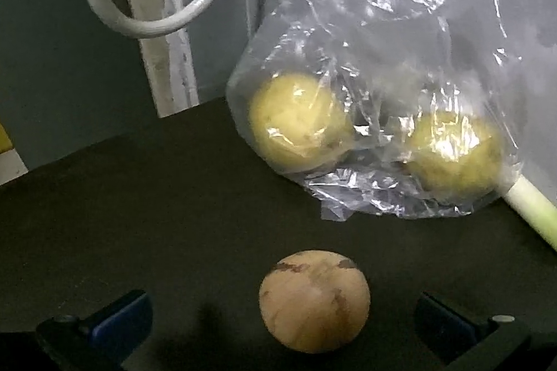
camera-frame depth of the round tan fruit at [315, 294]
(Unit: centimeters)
roughly 17.2 cm
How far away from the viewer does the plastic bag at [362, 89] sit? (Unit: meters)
roughly 0.201 m
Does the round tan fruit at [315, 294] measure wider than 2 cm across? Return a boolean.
true
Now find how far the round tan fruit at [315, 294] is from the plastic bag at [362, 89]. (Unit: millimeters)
roughly 103 mm
